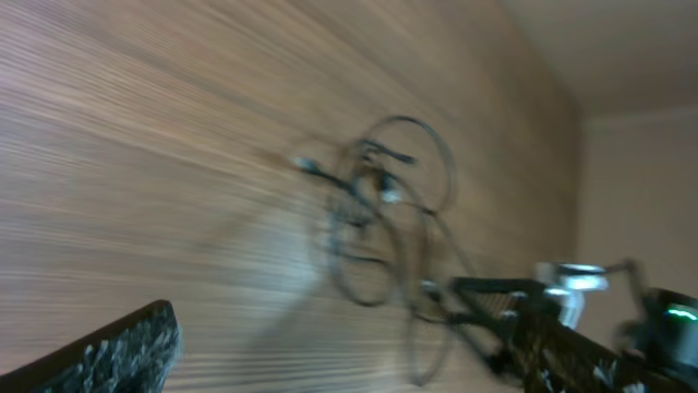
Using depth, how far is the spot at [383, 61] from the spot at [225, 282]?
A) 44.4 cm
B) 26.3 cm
B
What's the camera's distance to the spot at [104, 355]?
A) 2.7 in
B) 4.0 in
A
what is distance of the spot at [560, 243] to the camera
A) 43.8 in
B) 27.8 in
B
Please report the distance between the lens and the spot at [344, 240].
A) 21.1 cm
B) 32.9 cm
B
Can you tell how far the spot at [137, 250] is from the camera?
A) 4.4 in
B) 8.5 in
B
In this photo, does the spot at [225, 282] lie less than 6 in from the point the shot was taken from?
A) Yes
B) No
B
